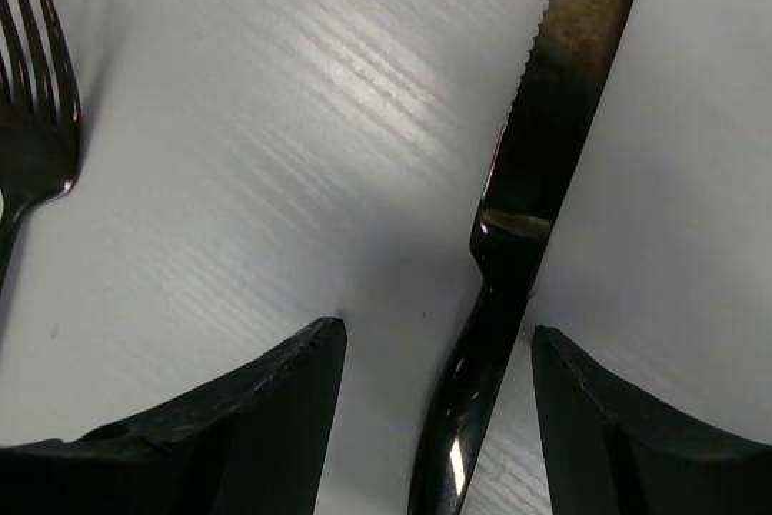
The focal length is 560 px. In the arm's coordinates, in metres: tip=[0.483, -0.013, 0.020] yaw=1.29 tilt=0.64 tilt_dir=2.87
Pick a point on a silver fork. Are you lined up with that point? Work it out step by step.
Silver fork: pixel (39, 123)
Spot straight below the gripper: (435, 327)
Error right in the image ≈ -0.102 m
Error up in the image ≈ 0.054 m
Image right, in the arm's axes = (cos(yaw), sin(yaw)) = (cos(1.29), sin(1.29)) = (0.277, 0.961)
Image up, in the arm's axes = (-sin(yaw), cos(yaw)) = (-0.961, 0.277)
Move = error right * image right + error up * image up = -0.102 * (0.277, 0.961) + 0.054 * (-0.961, 0.277) = (-0.080, -0.083) m
Goal = tip + move = (0.483, -0.013) + (-0.080, -0.083) = (0.403, -0.096) m
Length of the move = sqrt((-0.080)^2 + (-0.083)^2) = 0.115 m
Lined up (within 0.02 m)? 0.115 >= 0.02, so no
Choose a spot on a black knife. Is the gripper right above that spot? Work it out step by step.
Black knife: pixel (563, 79)
Spot straight below the gripper: (435, 327)
Error right in the image ≈ 0.030 m
Error up in the image ≈ 0.065 m
Image right, in the arm's axes = (cos(yaw), sin(yaw)) = (cos(1.29), sin(1.29)) = (0.277, 0.961)
Image up, in the arm's axes = (-sin(yaw), cos(yaw)) = (-0.961, 0.277)
Move = error right * image right + error up * image up = 0.030 * (0.277, 0.961) + 0.065 * (-0.961, 0.277) = (-0.054, 0.047) m
Goal = tip + move = (0.483, -0.013) + (-0.054, 0.047) = (0.429, 0.034) m
Length of the move = sqrt((-0.054)^2 + 0.047^2) = 0.072 m
Lined up (within 0.02 m)? 0.072 >= 0.02, so no
